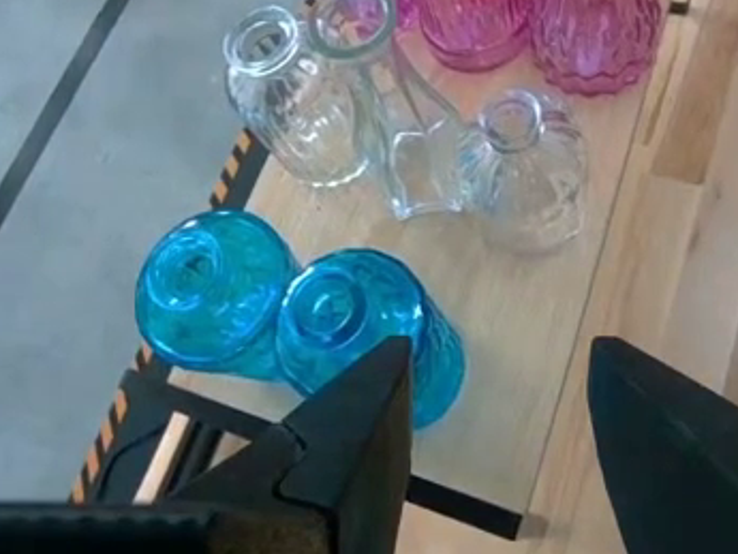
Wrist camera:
1. What is the separation between the fingertips and the blue vase @ (221, 270)?
A. 109 mm B. 196 mm
B
